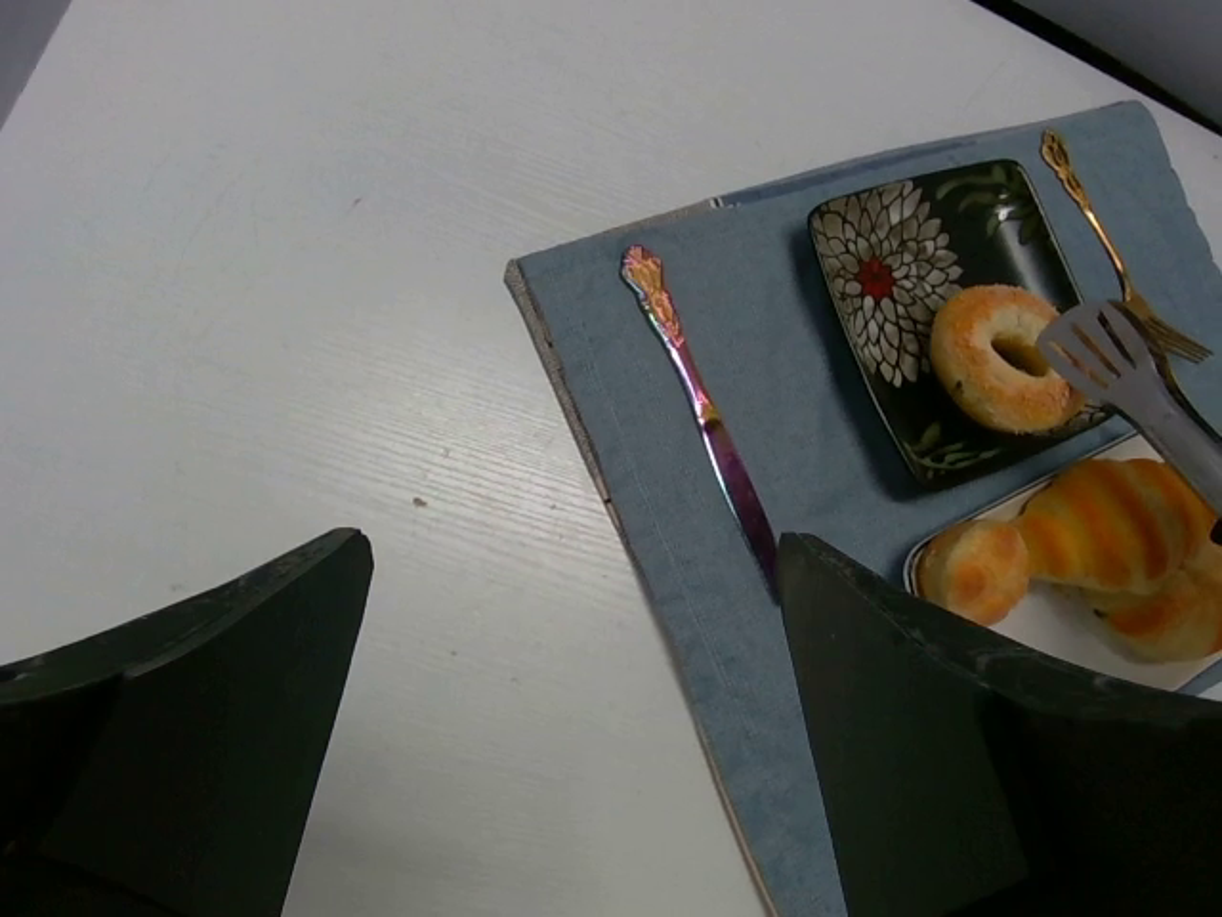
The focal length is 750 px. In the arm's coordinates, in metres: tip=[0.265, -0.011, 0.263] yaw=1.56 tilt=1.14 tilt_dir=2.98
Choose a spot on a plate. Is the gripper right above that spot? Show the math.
Plate: at (883, 287)
Going straight down, the gripper lands at: (438, 606)
Error right in the image ≈ 0.270 m
Error up in the image ≈ 0.206 m
Image right, in the arm's axes = (cos(yaw), sin(yaw)) = (cos(1.56), sin(1.56)) = (0.011, 1.000)
Image up, in the arm's axes = (-sin(yaw), cos(yaw)) = (-1.000, 0.011)
Move = error right * image right + error up * image up = 0.270 * (0.011, 1.000) + 0.206 * (-1.000, 0.011) = (-0.203, 0.272) m
New position = tip + move = (0.265, -0.011) + (-0.203, 0.272) = (0.062, 0.261) m
Distance to move = sqrt((-0.203)^2 + 0.272^2) = 0.339 m
Lined up (within 0.02 m)? 0.339 >= 0.02, so no
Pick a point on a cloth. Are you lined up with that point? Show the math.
Cloth: at (802, 440)
Going straight down, the gripper lands at: (438, 606)
Error right in the image ≈ 0.212 m
Error up in the image ≈ 0.101 m
Image right, in the arm's axes = (cos(yaw), sin(yaw)) = (cos(1.56), sin(1.56)) = (0.011, 1.000)
Image up, in the arm's axes = (-sin(yaw), cos(yaw)) = (-1.000, 0.011)
Move = error right * image right + error up * image up = 0.212 * (0.011, 1.000) + 0.101 * (-1.000, 0.011) = (-0.099, 0.213) m
New position = tip + move = (0.265, -0.011) + (-0.099, 0.213) = (0.166, 0.202) m
Distance to move = sqrt((-0.099)^2 + 0.213^2) = 0.235 m
Lined up (within 0.02 m)? 0.235 >= 0.02, so no
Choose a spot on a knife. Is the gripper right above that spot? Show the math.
Knife: at (711, 430)
Going straight down, the gripper lands at: (438, 606)
Error right in the image ≈ 0.151 m
Error up in the image ≈ 0.103 m
Image right, in the arm's axes = (cos(yaw), sin(yaw)) = (cos(1.56), sin(1.56)) = (0.011, 1.000)
Image up, in the arm's axes = (-sin(yaw), cos(yaw)) = (-1.000, 0.011)
Move = error right * image right + error up * image up = 0.151 * (0.011, 1.000) + 0.103 * (-1.000, 0.011) = (-0.101, 0.152) m
New position = tip + move = (0.265, -0.011) + (-0.101, 0.152) = (0.164, 0.141) m
Distance to move = sqrt((-0.101)^2 + 0.152^2) = 0.182 m
Lined up (within 0.02 m)? 0.182 >= 0.02, so no
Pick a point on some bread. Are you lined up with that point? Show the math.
Bread: at (1003, 356)
Going straight down, the gripper lands at: (438, 606)
Error right in the image ≈ 0.325 m
Error up in the image ≈ 0.152 m
Image right, in the arm's axes = (cos(yaw), sin(yaw)) = (cos(1.56), sin(1.56)) = (0.011, 1.000)
Image up, in the arm's axes = (-sin(yaw), cos(yaw)) = (-1.000, 0.011)
Move = error right * image right + error up * image up = 0.325 * (0.011, 1.000) + 0.152 * (-1.000, 0.011) = (-0.148, 0.327) m
New position = tip + move = (0.265, -0.011) + (-0.148, 0.327) = (0.117, 0.316) m
Distance to move = sqrt((-0.148)^2 + 0.327^2) = 0.359 m
Lined up (within 0.02 m)? 0.359 >= 0.02, so no
